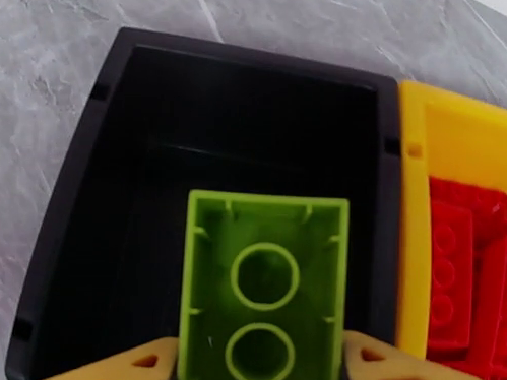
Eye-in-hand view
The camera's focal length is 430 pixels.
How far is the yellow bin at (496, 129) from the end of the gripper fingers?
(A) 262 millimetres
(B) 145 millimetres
(B)
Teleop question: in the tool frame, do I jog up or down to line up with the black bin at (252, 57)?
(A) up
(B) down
(A)
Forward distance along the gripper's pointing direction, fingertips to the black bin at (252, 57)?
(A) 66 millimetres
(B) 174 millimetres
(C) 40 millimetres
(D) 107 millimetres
(D)
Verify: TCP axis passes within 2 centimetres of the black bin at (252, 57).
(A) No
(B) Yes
(A)
